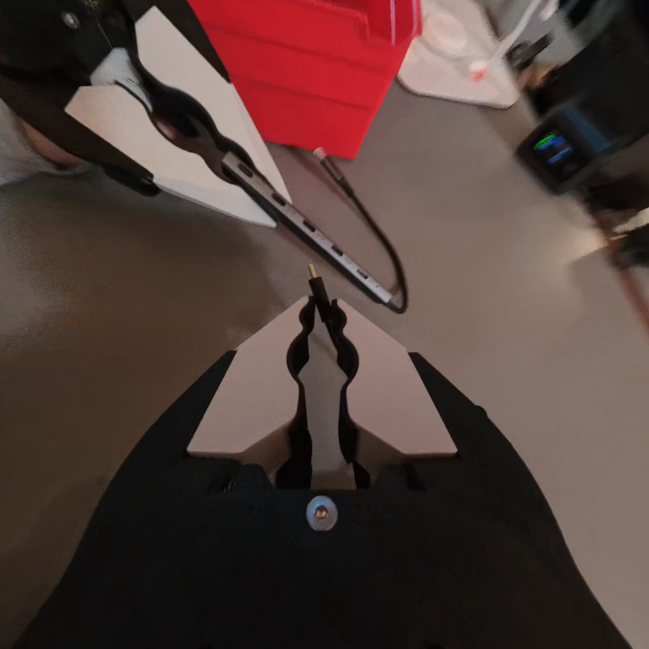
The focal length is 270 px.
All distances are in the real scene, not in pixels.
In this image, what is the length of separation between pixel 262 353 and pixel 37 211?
0.22 m

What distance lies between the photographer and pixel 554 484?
0.21 m

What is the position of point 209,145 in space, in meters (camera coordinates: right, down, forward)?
(-0.087, -0.134, 0.204)

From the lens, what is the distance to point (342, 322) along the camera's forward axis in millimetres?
114

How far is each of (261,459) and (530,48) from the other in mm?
589

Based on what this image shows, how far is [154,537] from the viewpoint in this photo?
0.05m

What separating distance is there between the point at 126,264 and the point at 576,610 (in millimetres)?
246

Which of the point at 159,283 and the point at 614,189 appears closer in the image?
the point at 159,283

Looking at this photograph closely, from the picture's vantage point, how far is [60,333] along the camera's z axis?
16.8 cm

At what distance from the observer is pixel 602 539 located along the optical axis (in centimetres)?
20.3

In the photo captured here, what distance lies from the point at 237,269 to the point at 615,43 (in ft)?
1.92

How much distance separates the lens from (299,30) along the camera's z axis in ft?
0.55

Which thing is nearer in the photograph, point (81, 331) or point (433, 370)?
point (433, 370)

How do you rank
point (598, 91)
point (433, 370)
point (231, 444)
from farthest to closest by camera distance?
point (598, 91), point (433, 370), point (231, 444)

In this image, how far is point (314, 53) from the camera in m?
0.18

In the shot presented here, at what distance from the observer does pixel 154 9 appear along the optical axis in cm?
12.6

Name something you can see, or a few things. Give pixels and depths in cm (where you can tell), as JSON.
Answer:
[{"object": "black usb-c cable plug", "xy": [318, 288]}, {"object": "hub", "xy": [316, 233], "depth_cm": 15.9}]

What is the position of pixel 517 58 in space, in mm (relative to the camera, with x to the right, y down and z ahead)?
(265, -365, 374)
